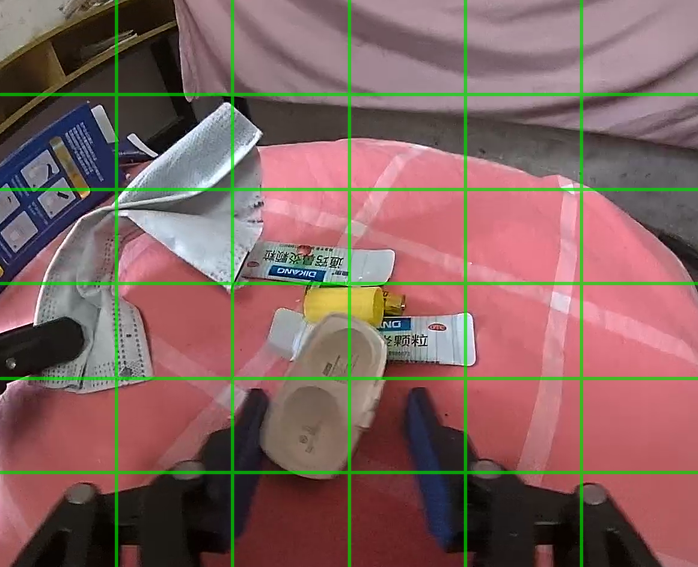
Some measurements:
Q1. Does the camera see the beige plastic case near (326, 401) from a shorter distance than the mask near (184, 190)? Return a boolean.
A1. true

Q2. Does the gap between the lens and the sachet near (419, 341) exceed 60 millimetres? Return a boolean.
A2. true

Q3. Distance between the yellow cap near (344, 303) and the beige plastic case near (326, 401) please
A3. about 43 millimetres

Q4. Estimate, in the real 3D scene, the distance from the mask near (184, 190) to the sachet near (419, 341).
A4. about 111 millimetres

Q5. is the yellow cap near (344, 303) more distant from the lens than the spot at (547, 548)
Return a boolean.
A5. true

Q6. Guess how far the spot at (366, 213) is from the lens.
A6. about 191 millimetres

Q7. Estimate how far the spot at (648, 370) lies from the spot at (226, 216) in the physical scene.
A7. about 190 millimetres

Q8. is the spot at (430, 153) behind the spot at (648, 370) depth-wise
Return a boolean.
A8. true

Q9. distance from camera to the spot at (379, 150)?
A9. about 230 millimetres

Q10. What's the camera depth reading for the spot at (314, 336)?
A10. about 122 millimetres

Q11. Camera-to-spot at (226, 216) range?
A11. about 145 millimetres

